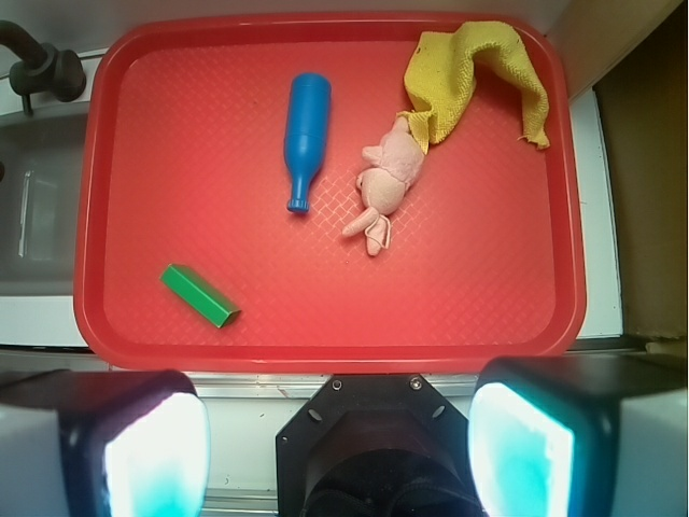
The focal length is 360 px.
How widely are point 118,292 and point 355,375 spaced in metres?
0.21

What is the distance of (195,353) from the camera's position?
0.919 feet

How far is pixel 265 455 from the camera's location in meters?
0.28

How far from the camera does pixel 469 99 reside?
0.979 feet

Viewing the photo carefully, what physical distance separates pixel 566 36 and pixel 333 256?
274 millimetres

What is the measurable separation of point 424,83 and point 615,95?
0.17 m

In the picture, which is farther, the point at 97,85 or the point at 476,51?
the point at 97,85

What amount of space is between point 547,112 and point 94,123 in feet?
1.26

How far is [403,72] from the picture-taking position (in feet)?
1.00

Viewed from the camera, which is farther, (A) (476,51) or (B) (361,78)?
(B) (361,78)

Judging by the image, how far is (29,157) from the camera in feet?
1.03

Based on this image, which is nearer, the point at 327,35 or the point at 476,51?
the point at 476,51

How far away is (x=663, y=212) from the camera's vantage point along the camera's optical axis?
0.24m

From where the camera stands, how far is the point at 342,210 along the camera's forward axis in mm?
293

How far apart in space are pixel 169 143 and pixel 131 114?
48mm

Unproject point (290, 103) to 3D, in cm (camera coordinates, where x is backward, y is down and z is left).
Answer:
(-28.0, -12.7, 3.0)

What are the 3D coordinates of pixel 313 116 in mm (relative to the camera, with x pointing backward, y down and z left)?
(-274, -114, 11)

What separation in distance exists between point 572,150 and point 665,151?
0.07m

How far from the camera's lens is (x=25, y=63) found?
27.3 cm

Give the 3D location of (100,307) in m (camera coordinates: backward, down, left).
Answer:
(-0.290, 0.037, 0.191)

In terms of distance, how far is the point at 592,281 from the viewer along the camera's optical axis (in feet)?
0.93
